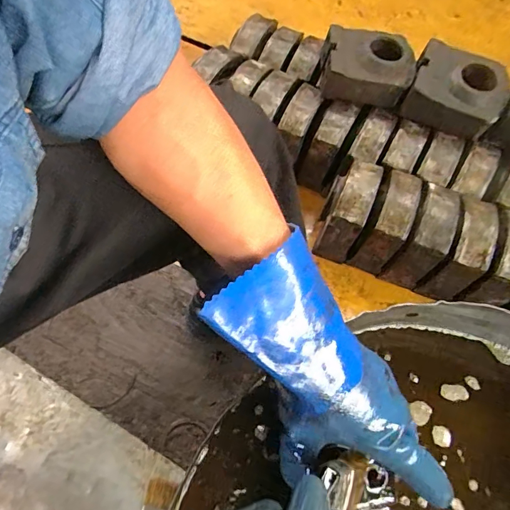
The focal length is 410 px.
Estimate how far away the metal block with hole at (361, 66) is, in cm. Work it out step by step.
Edge pixels: (321, 60), (414, 75)
Physical size ≈ 20.2 cm
Size in the image = sqrt((414 - 321)^2 + (75 - 60)^2) = 94 px
Distance = focal length * physical size / size in the image = 410 * 20.2 / 94 = 88.1 cm
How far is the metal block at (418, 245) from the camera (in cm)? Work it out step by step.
Edge pixels: (450, 190), (401, 286)
Physical size ≈ 22.0 cm
Size in the image = sqrt((450 - 401)^2 + (286 - 190)^2) = 108 px
Distance = focal length * physical size / size in the image = 410 * 22.0 / 108 = 83.5 cm
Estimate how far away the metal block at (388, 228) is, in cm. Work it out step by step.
Edge pixels: (409, 174), (364, 270)
Physical size ≈ 22.2 cm
Size in the image = sqrt((409 - 364)^2 + (270 - 174)^2) = 106 px
Distance = focal length * physical size / size in the image = 410 * 22.2 / 106 = 85.9 cm
